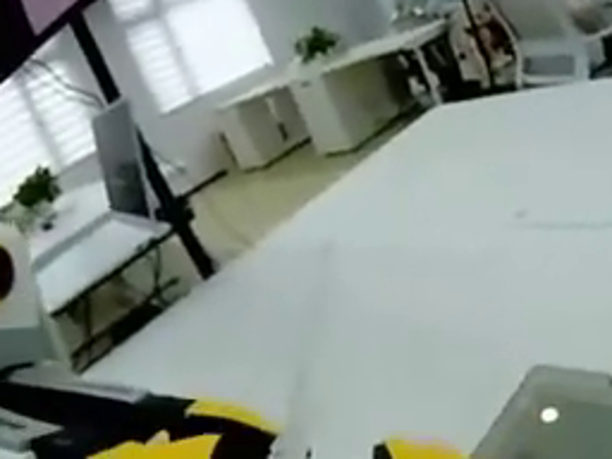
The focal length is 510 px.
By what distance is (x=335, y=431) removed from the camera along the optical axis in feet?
1.37

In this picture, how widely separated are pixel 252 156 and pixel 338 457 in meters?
4.76

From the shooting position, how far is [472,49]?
4.01 m

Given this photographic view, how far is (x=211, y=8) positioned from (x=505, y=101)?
5.09 metres

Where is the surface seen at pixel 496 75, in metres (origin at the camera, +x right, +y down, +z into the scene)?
(1.559, -1.255, 3.810)

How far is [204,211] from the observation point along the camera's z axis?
4477 millimetres

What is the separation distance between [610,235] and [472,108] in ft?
2.37

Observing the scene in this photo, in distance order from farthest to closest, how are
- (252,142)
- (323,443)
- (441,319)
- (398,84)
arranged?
(252,142)
(398,84)
(441,319)
(323,443)

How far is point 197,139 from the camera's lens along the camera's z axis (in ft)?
17.36

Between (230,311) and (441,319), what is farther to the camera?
(230,311)

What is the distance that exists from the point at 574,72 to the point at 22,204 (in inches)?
126.51

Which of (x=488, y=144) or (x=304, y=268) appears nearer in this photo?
(x=304, y=268)

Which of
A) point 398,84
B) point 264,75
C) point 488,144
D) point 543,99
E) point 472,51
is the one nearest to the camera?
point 488,144

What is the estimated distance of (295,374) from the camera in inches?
20.54

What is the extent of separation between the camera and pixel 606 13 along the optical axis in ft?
6.59

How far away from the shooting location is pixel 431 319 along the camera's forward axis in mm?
507

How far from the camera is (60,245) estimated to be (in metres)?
1.98

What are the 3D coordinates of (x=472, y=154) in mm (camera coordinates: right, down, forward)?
(299, -134, 871)

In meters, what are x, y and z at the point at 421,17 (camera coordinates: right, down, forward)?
(1.015, -1.838, 4.064)

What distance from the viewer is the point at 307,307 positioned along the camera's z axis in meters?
0.64

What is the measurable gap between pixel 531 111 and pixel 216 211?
11.788ft

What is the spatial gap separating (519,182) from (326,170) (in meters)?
3.33

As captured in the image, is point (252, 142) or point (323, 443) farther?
point (252, 142)
